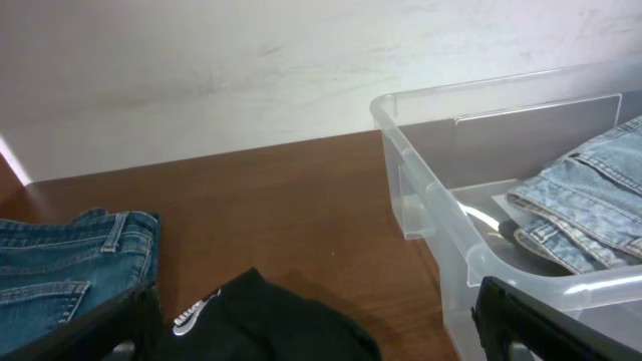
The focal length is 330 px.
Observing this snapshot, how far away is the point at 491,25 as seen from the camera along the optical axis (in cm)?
55.4

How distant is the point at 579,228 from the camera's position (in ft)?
0.918

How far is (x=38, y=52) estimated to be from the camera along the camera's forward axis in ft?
1.768

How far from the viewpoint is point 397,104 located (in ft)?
1.118

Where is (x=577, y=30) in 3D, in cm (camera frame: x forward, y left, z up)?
(56.6, -44.8, 26.5)

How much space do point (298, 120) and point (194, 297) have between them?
0.381 meters

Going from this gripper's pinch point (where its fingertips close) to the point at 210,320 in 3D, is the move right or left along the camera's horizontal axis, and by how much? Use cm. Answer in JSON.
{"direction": "left", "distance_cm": 8.0}

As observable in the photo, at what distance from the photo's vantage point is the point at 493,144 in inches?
14.75

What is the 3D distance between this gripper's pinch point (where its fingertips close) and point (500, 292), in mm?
49

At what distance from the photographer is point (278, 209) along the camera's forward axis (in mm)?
443

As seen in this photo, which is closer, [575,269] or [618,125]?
[575,269]

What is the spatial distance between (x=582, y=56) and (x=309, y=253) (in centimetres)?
62.2

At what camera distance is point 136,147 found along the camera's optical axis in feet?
2.049

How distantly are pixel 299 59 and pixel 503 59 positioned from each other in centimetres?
36.7

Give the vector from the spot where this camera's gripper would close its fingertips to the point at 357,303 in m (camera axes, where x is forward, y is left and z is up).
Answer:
(0.199, -0.033, -0.076)

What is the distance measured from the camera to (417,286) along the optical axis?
11.82 inches

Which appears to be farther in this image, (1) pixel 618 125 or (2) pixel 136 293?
(1) pixel 618 125

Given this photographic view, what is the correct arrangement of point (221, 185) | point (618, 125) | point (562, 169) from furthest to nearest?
point (221, 185), point (618, 125), point (562, 169)

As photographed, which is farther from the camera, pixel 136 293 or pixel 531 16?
pixel 531 16

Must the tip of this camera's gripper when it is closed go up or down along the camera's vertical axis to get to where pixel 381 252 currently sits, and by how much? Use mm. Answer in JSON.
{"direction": "down", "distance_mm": 41}

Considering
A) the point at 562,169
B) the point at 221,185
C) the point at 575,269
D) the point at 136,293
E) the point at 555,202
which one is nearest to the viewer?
the point at 136,293

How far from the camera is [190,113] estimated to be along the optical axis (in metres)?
0.599

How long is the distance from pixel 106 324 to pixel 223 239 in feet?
1.121

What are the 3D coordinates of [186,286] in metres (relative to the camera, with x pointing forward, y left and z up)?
(0.341, 0.143, -0.110)

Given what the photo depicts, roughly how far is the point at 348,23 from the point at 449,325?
47.7cm

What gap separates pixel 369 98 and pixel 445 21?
0.585ft

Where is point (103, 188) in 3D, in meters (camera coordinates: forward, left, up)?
(0.577, 0.390, -0.011)
